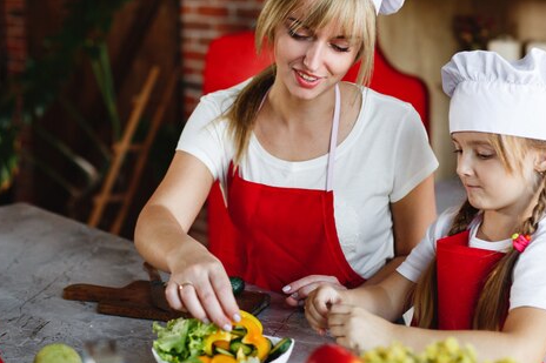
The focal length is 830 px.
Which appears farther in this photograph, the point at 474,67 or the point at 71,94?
the point at 71,94

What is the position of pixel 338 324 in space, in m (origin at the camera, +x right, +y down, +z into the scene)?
(0.12, 0.26, 1.48)

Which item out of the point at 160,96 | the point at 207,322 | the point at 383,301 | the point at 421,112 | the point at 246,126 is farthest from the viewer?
the point at 160,96

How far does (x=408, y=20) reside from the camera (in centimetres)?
342

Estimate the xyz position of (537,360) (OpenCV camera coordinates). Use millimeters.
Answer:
(455, 308, 1439)

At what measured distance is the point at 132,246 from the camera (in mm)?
2291

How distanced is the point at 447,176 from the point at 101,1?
2057 millimetres

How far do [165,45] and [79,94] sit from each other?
966 millimetres

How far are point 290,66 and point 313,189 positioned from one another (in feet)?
1.12

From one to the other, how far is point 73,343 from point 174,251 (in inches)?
10.7

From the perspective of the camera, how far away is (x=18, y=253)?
227 cm

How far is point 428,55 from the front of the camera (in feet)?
11.5

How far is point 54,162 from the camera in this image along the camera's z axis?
5.72 m

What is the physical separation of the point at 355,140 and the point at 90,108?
350 cm

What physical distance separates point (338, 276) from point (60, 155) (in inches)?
157

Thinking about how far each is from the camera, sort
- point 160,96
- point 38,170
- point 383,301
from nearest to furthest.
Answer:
point 383,301 < point 160,96 < point 38,170

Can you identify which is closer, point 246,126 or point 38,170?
point 246,126

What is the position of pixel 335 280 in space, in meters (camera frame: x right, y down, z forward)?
(0.14, 0.23, 1.90)

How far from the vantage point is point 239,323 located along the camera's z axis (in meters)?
1.47

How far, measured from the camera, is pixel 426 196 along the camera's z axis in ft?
6.77

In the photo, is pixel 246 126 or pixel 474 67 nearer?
pixel 474 67

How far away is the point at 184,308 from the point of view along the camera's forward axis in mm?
1584

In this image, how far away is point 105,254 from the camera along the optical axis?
7.36 feet
